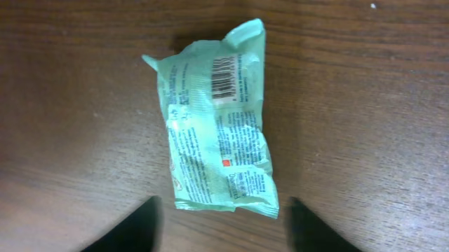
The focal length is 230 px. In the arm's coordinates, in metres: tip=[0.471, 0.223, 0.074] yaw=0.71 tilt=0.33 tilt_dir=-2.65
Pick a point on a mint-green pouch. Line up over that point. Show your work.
Mint-green pouch: at (209, 76)
Going straight down, the gripper lands at: (258, 136)
Gap right in the image ≈ -0.021 m
Gap up in the image ≈ 0.048 m
Image right, in the arm's axes = (cos(yaw), sin(yaw)) = (cos(0.71), sin(0.71)) = (0.758, 0.652)
Image up, in the arm's axes = (-sin(yaw), cos(yaw)) = (-0.652, 0.758)
Move = gap right × image right + gap up × image up = -0.021 × (0.758, 0.652) + 0.048 × (-0.652, 0.758) = (-0.047, 0.023) m
New position = tip + move = (0.471, 0.223) + (-0.047, 0.023) = (0.424, 0.246) m
Length of the move = √((-0.047)² + 0.023²) = 0.052 m
Already lined up (within 0.02 m)? 0.052 ≥ 0.02, so no
